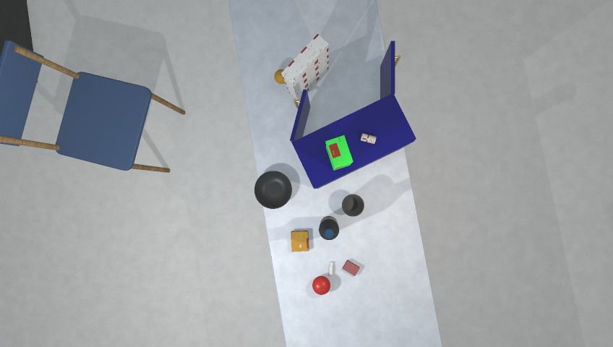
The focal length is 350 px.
Operator: Is the bottle @ 329,227 located more distant from the camera compared to the block @ 350,267? (yes/no)
Robot: no
Operator: The bottle @ 329,227 to the box @ 299,241, how far?
Robot: 0.26 m
Operator: How far into the scene is the box @ 299,241, counting from the camera?
Robot: 1.47 m
